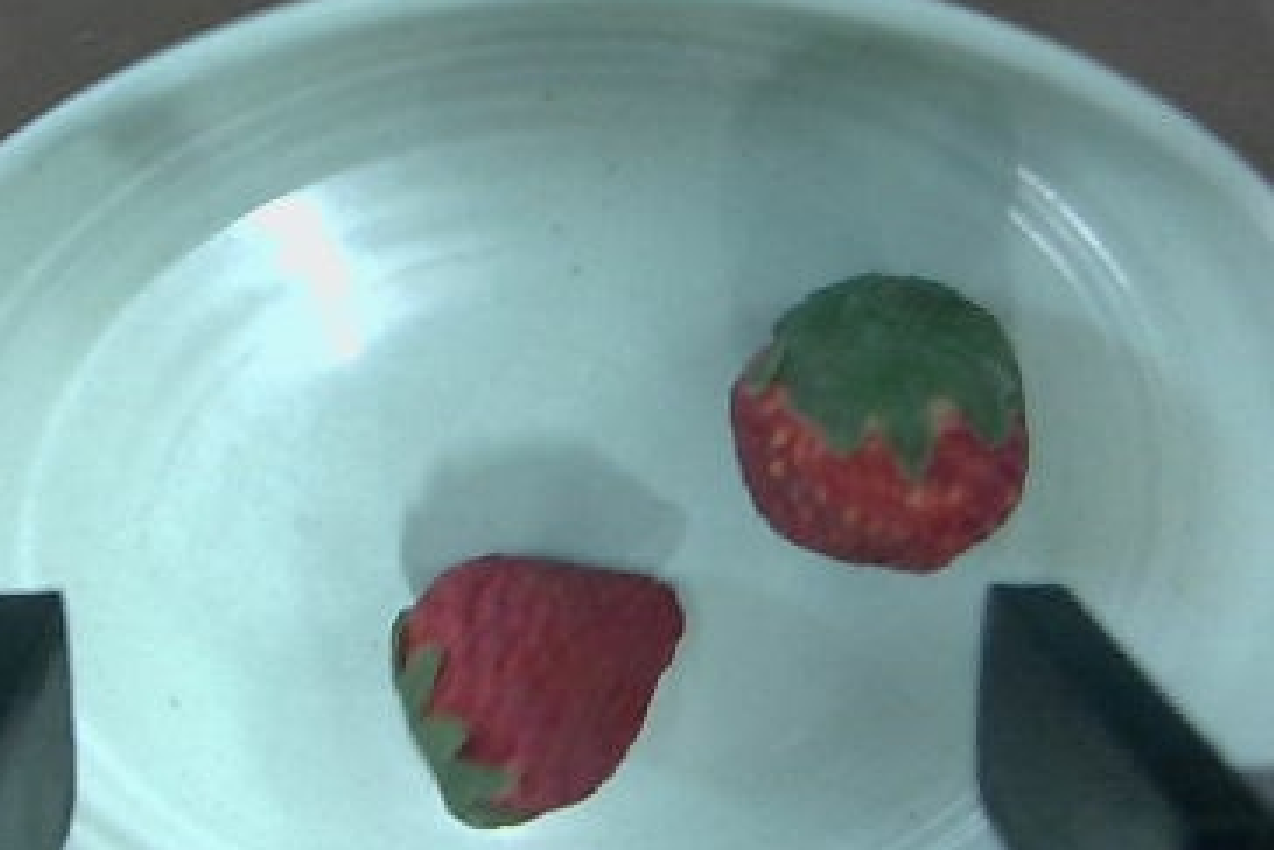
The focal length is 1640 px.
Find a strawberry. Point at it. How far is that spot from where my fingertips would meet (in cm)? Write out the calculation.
Where the fingertips would meet: pixel (523, 632), depth ≈ 15.9 cm
Strawberry: pixel (530, 659), depth ≈ 19.9 cm
Ahead = object depth - fingertip depth = 19.9 - 15.9 = 4.0 cm
Right of the fingertips ≈ 0.4 cm
Down from the fingertips ≈ 1.3 cm
Straight-line distance = √(ahead² + right² + down²) = √(4.0² + 0.4² + 1.3²) = 4.2 cm
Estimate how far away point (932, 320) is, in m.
0.171
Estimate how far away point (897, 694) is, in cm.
22.4
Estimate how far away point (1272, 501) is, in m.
0.194
